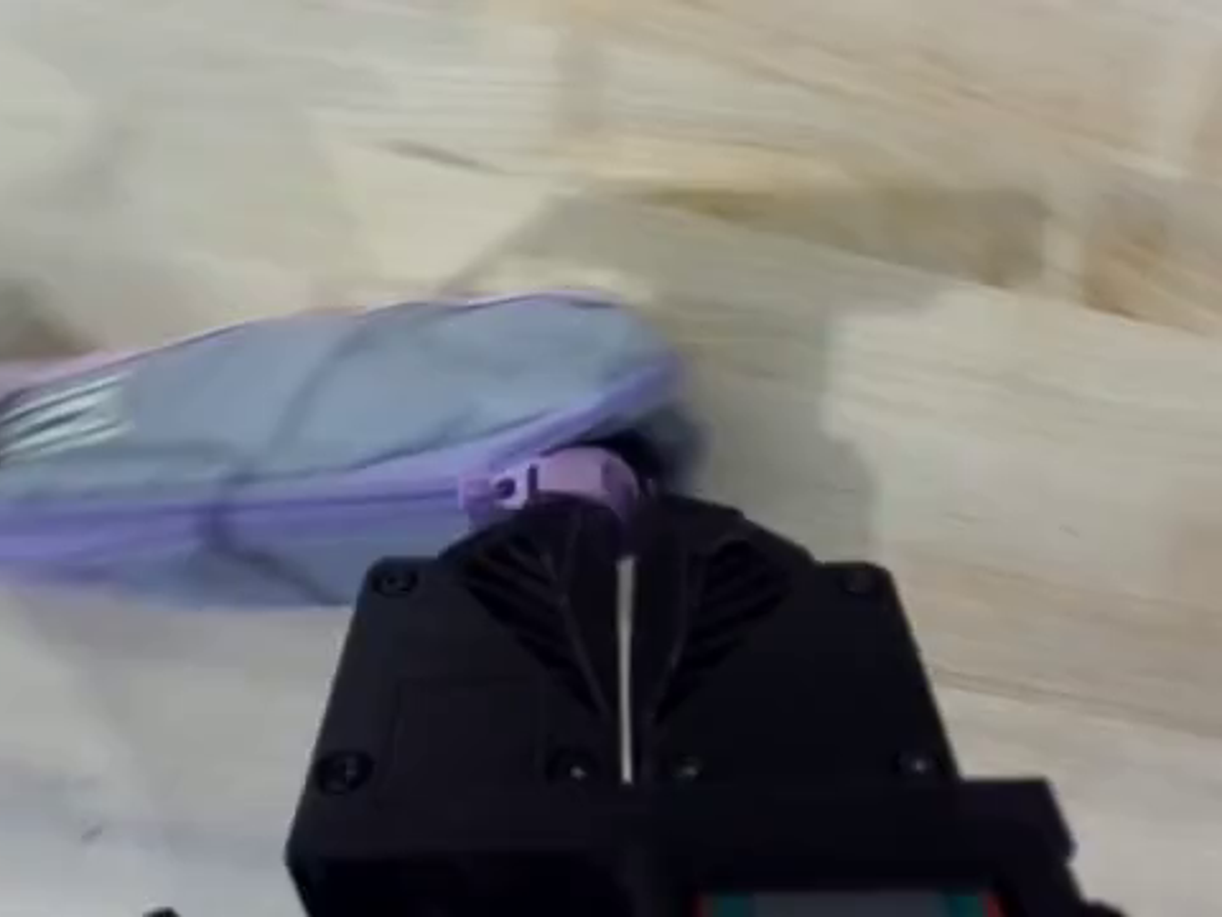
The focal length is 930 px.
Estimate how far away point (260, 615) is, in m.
0.311
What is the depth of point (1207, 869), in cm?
34.5
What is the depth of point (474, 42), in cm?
28.9
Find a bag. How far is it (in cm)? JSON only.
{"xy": [291, 447], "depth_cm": 23.0}
